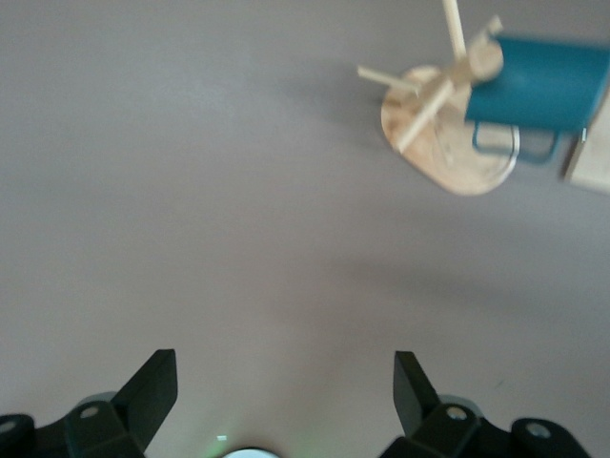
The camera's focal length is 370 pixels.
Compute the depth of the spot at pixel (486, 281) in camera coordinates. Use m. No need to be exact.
0.60 metres.
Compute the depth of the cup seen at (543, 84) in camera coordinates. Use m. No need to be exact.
0.31 metres.
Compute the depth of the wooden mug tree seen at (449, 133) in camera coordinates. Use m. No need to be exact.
0.55 metres.
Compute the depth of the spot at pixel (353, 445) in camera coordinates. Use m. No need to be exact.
0.69 metres.
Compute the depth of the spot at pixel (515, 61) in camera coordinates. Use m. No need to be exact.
0.31 metres.
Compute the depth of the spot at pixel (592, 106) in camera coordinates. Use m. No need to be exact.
0.31 metres.
